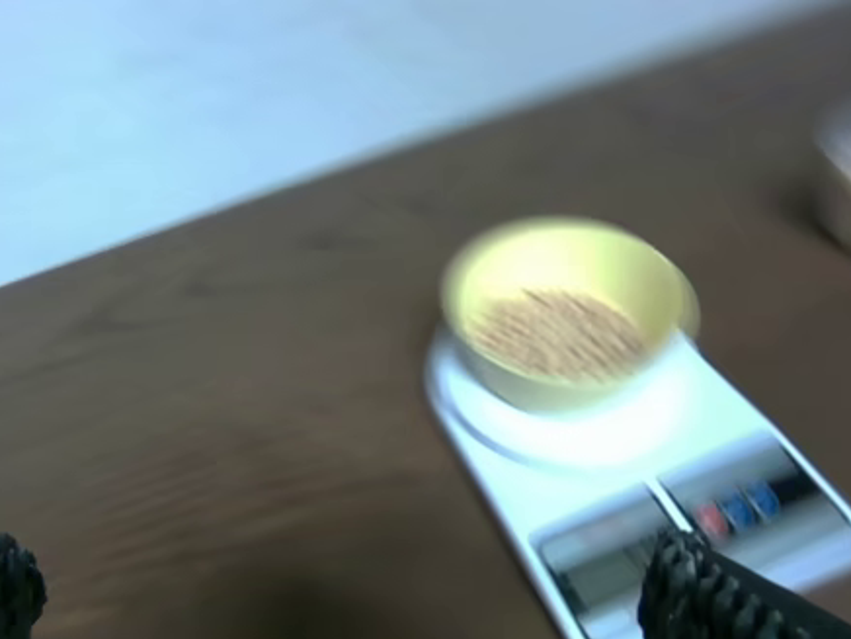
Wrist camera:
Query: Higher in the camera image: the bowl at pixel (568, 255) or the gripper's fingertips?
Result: The bowl at pixel (568, 255).
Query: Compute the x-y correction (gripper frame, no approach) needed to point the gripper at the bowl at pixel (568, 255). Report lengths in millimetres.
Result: Right: 129 millimetres and down: 38 millimetres.
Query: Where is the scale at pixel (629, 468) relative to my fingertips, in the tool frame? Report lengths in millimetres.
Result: Right: 144 millimetres, down: 121 millimetres and forward: 191 millimetres.
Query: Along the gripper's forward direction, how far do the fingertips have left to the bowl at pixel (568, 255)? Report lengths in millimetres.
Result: 284 millimetres.
